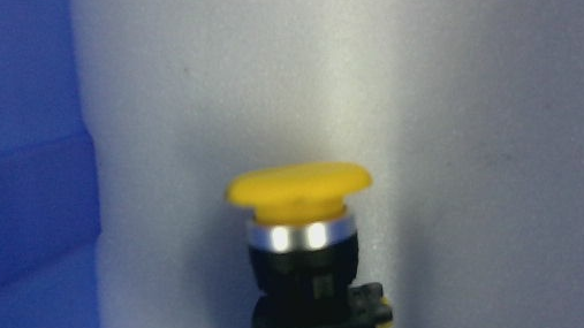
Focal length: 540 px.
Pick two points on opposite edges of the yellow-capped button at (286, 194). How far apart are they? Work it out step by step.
Physical span ≈ 3.8 cm
Endpoints: (231, 201), (366, 186)
Span in pixels = √((366 - 231)² + (201 - 186)²) = 136 px
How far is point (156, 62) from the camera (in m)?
0.167
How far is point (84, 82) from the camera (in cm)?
16.9
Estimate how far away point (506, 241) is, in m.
0.166
